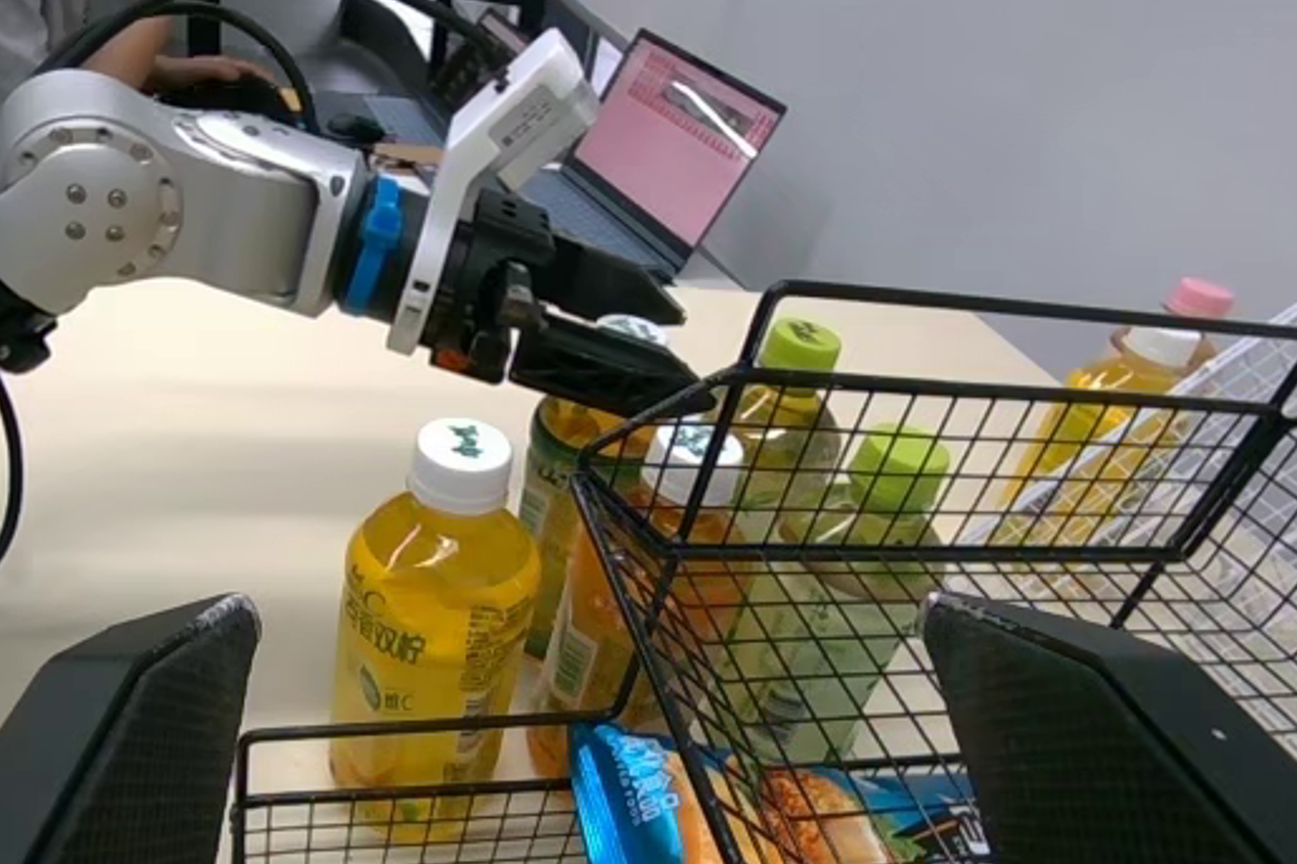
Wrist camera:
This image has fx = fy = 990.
check: width of the lime-green screw cap located at (900, 464) < 4.5 cm?
yep
Wider than 1.3 cm? I mean the white cap located at (462, 454).
yep
How do the lime-green screw cap located at (900, 464) and the white cap located at (462, 454) compare, which is closer to the camera? Tell me briefly.
Pretty sure it's the white cap.
